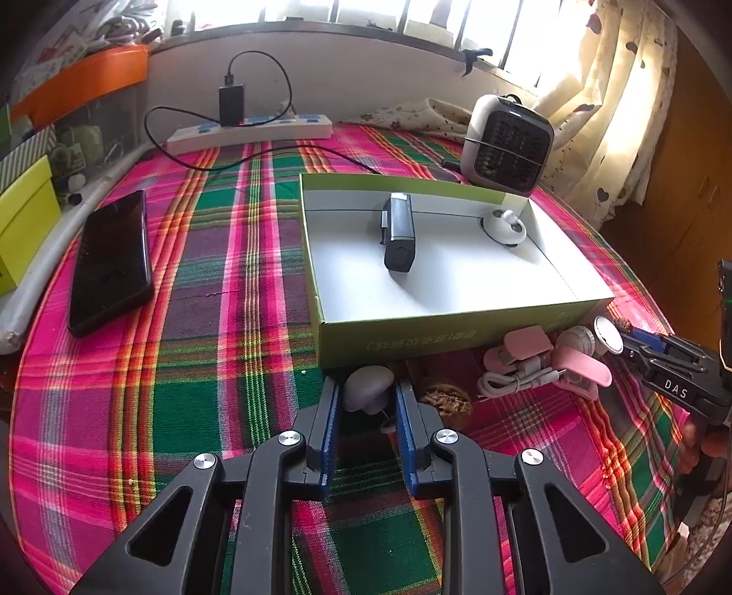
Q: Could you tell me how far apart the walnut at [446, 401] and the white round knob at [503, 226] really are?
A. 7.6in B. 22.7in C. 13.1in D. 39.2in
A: A.
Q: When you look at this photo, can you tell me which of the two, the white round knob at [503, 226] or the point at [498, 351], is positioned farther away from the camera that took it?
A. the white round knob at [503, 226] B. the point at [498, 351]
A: A.
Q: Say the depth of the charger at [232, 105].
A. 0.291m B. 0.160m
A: A.
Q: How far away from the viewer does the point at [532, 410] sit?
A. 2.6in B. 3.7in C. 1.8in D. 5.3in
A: D.
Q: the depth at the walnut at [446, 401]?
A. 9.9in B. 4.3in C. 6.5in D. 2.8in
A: B.
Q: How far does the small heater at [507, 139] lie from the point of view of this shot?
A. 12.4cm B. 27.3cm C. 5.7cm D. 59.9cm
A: B.
